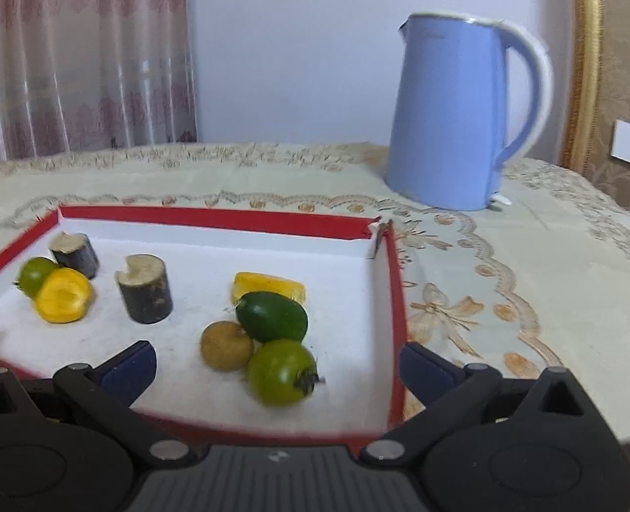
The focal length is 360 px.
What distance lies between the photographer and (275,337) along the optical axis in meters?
0.191

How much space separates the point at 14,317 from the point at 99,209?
0.138 meters

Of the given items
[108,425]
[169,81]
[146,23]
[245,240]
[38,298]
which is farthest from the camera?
[169,81]

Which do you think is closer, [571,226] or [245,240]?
[245,240]

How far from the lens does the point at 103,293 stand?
0.818 feet

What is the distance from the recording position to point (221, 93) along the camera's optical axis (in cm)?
123.0

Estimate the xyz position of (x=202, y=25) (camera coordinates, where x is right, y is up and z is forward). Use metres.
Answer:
(-0.392, 0.843, 1.111)

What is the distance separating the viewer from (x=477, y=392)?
76 mm

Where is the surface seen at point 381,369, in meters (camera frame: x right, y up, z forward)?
(0.039, -0.065, 0.203)

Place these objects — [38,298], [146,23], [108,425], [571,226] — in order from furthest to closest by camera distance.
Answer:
[146,23]
[571,226]
[38,298]
[108,425]

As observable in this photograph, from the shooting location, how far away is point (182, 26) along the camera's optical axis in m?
1.112

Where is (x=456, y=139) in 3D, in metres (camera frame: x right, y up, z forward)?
(0.165, 0.132, 0.388)

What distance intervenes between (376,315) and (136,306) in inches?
6.32

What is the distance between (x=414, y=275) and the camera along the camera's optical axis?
0.294 metres

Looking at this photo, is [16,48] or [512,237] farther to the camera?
[16,48]

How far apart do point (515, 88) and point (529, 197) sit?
1.894 feet

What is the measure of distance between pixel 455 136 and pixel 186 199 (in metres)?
0.320

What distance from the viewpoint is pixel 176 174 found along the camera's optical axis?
1.586ft

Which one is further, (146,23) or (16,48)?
(146,23)

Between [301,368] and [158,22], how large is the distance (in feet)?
4.447

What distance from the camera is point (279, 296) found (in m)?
0.199

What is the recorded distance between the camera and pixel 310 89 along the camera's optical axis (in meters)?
1.118

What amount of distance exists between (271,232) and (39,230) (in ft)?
0.751
